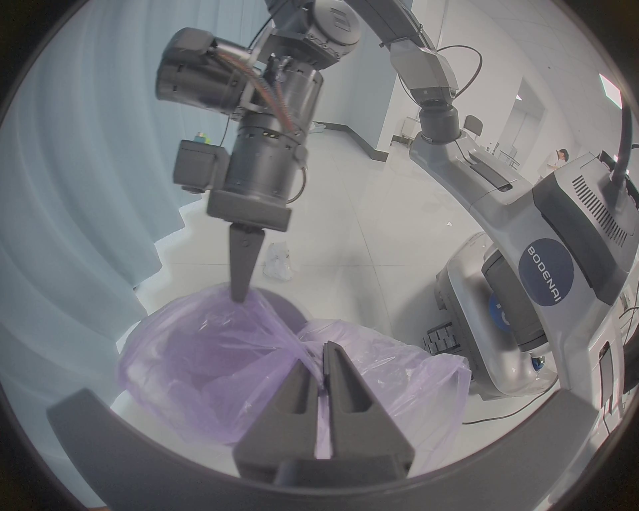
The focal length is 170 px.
Operator: Along the viewing direction, how far away is the surface at (171,224)?
[A] 1.096 metres
[B] 0.519 metres
[C] 0.754 metres
[D] 0.357 metres
Robot: B
Operator: Would you say the surface at (428,324) lies more than 0.19 metres from where the camera is?
[A] Yes
[B] No
Robot: A
Operator: What is the distance between the camera and the surface at (201,265)?
[A] 1.839 metres
[B] 0.540 metres
[C] 0.997 metres
Robot: B
Operator: How much deeper does the surface at (321,296) sit in the image than the surface at (437,125)?
[A] 0.157 metres
[B] 0.274 metres
Robot: B
